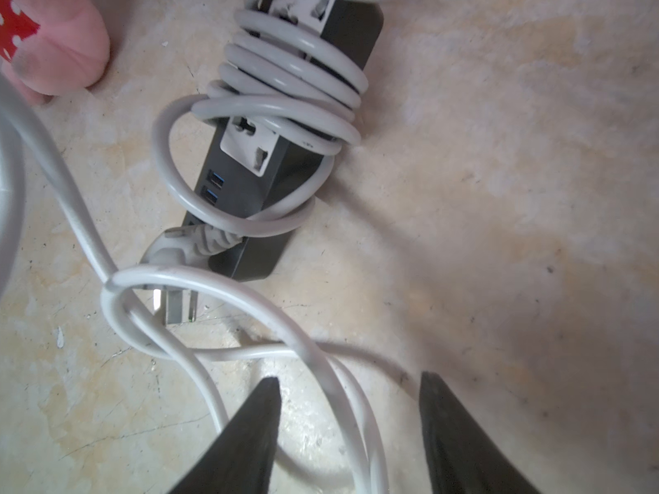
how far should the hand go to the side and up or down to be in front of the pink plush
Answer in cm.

left by 24.3, up by 12.7

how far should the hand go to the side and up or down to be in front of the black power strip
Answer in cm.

left by 5.6, up by 4.5

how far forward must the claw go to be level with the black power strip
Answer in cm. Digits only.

7.7

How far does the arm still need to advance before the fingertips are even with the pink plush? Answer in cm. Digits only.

20.4

